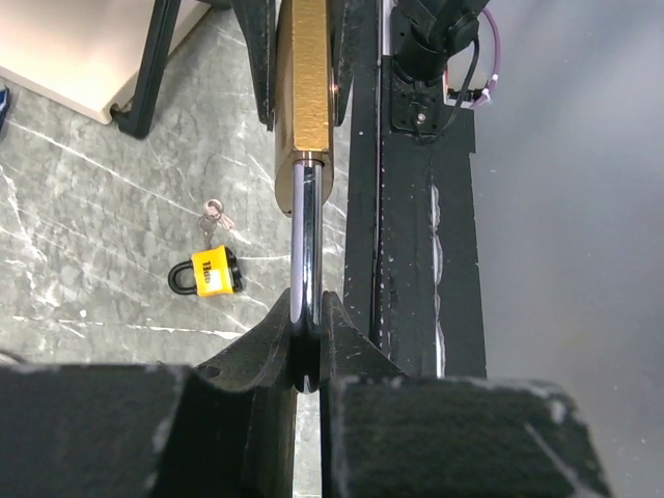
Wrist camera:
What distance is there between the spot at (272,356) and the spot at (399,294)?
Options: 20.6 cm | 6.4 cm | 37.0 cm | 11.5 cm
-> 37.0 cm
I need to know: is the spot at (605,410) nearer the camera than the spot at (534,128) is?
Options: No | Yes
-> Yes
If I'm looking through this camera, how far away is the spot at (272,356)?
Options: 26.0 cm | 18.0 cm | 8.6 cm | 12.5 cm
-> 8.6 cm
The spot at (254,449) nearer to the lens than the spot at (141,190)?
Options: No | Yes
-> Yes
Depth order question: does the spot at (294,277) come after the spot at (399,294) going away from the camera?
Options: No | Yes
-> No
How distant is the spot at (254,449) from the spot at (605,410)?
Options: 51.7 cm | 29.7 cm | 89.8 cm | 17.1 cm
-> 51.7 cm
